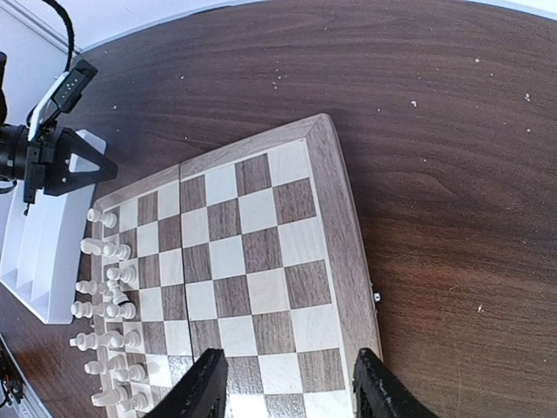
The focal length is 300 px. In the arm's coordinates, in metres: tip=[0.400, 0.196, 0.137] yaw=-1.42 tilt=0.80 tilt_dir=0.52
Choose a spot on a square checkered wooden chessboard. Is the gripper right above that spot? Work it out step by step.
Square checkered wooden chessboard: pixel (261, 253)
Going straight down, the gripper lands at: (341, 333)
Gap right in the picture ≈ -0.055 m
Gap up in the picture ≈ 0.058 m
Picture right, in the arm's axes = (cos(yaw), sin(yaw)) = (cos(-1.42), sin(-1.42)) = (0.150, -0.989)
Picture up, in the arm's axes = (-sin(yaw), cos(yaw)) = (0.989, 0.150)
Move = gap right × picture right + gap up × picture up = -0.055 × (0.150, -0.989) + 0.058 × (0.989, 0.150) = (0.049, 0.063) m
Target = tip + move = (0.400, 0.196) + (0.049, 0.063) = (0.449, 0.259) m
Length of the move = √(0.049² + 0.063²) = 0.080 m
Lined up (within 0.02 m)? 0.080 ≥ 0.02, so no
